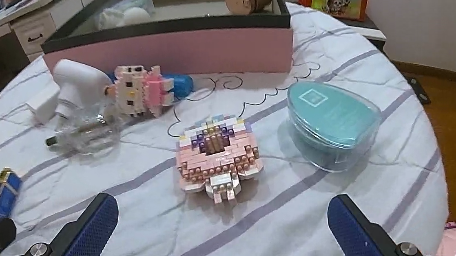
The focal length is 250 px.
the pink block model at (216, 158) width, estimated - 5.1cm
the pink block model at (216, 158) camera depth - 14.6cm
